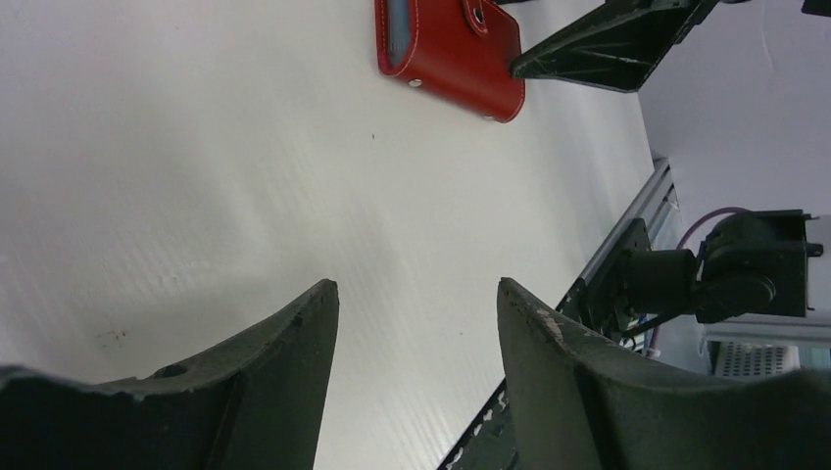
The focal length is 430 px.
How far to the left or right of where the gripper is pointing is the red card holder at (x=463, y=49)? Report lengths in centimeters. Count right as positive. 2.6
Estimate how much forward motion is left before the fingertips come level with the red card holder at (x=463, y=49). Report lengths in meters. 0.148
